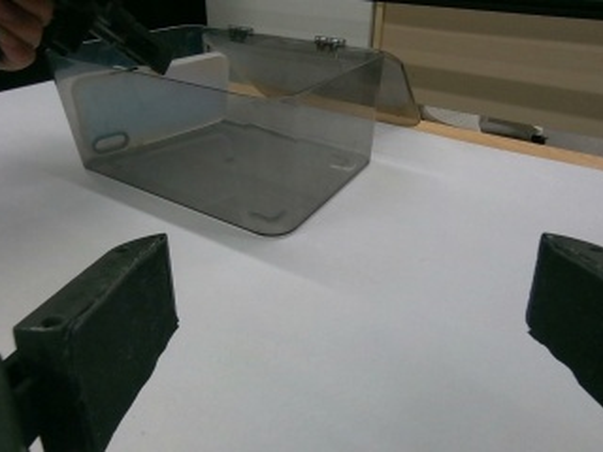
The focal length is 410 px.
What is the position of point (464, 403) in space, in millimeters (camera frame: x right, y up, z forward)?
(73, -80, 180)

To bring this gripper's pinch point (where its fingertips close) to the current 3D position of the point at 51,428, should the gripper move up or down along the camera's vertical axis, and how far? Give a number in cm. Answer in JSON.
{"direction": "down", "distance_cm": 2.5}

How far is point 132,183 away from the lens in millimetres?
338

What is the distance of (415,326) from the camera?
21.8cm

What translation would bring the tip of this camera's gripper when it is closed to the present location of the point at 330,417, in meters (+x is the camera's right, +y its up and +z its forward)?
(0.000, -0.076, 0.064)

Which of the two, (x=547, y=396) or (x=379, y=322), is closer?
(x=547, y=396)

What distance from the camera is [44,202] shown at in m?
0.323

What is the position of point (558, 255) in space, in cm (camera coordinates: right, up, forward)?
(5.7, -0.6, 8.8)

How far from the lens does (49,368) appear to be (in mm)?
62

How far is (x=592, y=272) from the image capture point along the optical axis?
0.080 meters

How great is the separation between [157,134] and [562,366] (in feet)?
0.920

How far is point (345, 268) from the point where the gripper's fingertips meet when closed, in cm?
14.9

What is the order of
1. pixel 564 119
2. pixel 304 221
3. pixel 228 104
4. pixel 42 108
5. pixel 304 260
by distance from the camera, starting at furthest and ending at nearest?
1. pixel 564 119
2. pixel 42 108
3. pixel 304 221
4. pixel 304 260
5. pixel 228 104

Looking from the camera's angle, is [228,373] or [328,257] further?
[328,257]

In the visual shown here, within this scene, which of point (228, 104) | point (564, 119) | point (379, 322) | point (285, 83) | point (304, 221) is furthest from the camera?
point (564, 119)

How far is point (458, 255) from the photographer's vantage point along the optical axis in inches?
10.62

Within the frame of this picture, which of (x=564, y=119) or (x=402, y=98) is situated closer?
(x=402, y=98)

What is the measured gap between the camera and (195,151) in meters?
0.277

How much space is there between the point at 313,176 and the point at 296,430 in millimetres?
168

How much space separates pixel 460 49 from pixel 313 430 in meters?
1.411

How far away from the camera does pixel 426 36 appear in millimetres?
1343

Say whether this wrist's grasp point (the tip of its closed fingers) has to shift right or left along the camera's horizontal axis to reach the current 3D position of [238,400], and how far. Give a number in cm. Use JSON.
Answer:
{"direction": "left", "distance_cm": 4.1}

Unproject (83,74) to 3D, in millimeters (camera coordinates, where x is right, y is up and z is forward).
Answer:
(-157, 110, 299)

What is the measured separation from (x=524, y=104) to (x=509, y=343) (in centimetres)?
132.4

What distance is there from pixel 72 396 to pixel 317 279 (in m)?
0.192

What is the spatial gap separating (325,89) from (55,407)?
0.763 ft

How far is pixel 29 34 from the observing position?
0.282m
